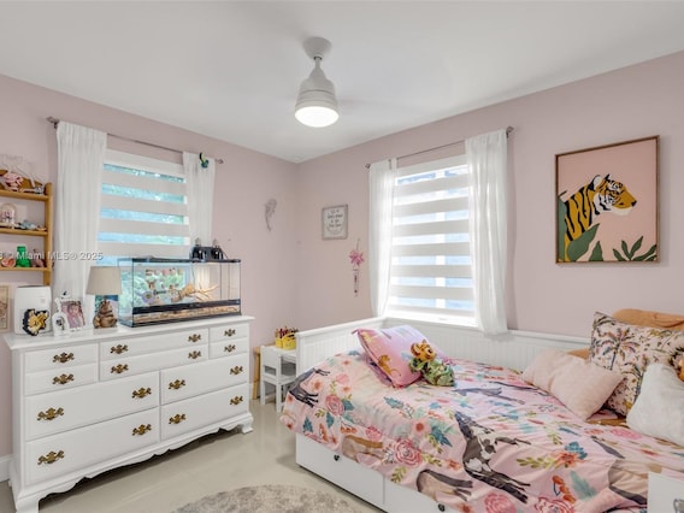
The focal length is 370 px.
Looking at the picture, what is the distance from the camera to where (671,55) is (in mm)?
2168

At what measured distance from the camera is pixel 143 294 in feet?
8.69

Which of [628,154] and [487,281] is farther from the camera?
[487,281]

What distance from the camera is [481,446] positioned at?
1.70 meters

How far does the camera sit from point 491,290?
2761mm

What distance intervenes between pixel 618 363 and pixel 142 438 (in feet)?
9.43

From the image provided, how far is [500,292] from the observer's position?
2733 mm

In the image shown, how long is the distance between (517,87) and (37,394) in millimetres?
3513

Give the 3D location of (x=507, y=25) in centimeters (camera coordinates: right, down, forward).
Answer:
(85, -118, 193)

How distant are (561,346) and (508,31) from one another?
1947mm

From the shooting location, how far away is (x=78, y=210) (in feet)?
8.45

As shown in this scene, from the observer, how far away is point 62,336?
7.28 feet

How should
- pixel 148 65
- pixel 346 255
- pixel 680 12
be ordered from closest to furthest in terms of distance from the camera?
pixel 680 12
pixel 148 65
pixel 346 255

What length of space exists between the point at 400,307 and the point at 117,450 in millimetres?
2368

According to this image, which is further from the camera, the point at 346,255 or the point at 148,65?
the point at 346,255

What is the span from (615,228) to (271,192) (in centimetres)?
300

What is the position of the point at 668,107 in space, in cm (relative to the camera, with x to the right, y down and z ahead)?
(187, -85, 218)

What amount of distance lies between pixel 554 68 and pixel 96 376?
134 inches

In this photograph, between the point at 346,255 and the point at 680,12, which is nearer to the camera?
the point at 680,12

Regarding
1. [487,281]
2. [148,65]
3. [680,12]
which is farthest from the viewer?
[487,281]

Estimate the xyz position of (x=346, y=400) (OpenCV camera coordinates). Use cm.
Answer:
(2, 85, 221)

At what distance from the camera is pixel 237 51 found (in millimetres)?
2104

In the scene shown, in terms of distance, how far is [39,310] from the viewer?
2273mm
